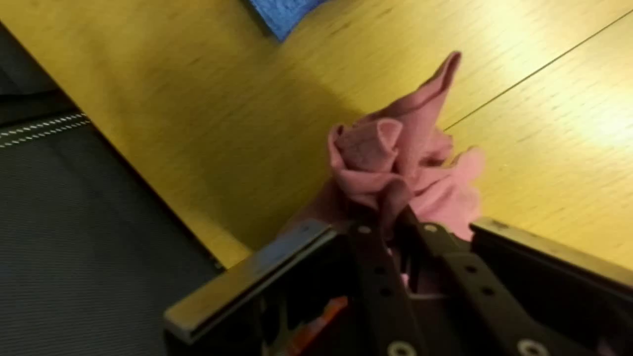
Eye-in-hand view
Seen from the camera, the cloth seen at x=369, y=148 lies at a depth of 0.153 metres.
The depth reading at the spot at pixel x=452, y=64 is 0.160 metres.
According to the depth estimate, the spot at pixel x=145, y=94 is 0.296 metres from the camera.
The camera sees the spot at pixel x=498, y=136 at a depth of 0.278 metres.
